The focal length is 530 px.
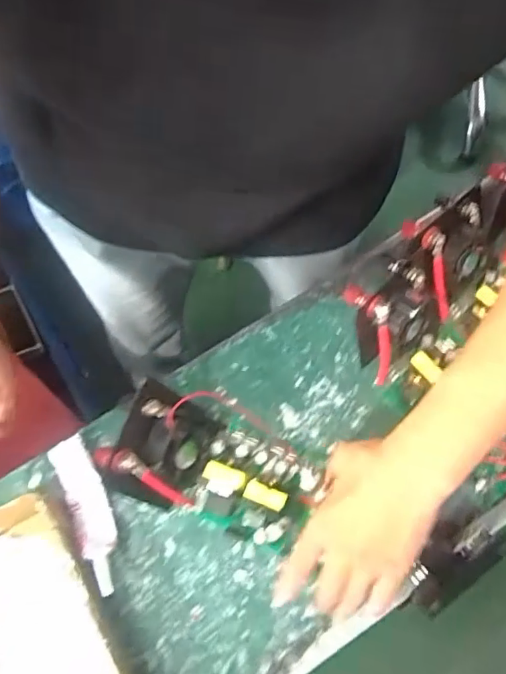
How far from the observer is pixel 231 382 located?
529mm

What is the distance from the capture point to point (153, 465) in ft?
1.434

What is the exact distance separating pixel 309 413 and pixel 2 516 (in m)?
0.297

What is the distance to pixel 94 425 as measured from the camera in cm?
51.5

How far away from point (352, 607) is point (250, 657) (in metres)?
0.107

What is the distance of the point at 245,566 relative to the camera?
1.528 ft

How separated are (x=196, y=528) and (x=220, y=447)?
7.9cm

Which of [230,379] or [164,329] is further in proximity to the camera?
[164,329]

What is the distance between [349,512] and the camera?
37.3 cm

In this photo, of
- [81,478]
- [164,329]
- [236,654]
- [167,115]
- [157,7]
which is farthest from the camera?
[164,329]

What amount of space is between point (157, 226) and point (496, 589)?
44.7 cm

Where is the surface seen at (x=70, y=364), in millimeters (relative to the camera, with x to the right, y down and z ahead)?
(-359, 53, 1034)

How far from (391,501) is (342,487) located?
4.1 centimetres

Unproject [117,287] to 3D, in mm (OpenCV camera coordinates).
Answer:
(-172, -62, 668)

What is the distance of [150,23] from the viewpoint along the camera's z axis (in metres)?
0.259

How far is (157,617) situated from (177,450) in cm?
14.7

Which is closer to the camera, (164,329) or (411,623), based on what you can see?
(411,623)

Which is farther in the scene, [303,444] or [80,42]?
[303,444]

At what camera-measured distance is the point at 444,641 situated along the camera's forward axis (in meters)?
0.479

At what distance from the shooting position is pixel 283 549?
46.1 centimetres

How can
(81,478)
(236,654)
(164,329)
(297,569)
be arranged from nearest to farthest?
1. (297,569)
2. (236,654)
3. (81,478)
4. (164,329)

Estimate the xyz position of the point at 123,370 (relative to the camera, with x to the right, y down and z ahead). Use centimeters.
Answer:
(-26.6, 7.0, 108.4)

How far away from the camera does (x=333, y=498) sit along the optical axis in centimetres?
38.6
